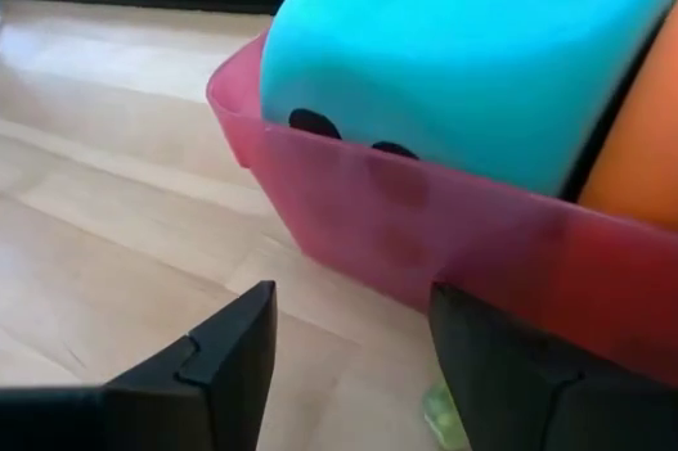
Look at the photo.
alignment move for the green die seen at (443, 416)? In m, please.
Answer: It needs 0.021 m right and 0.027 m down.
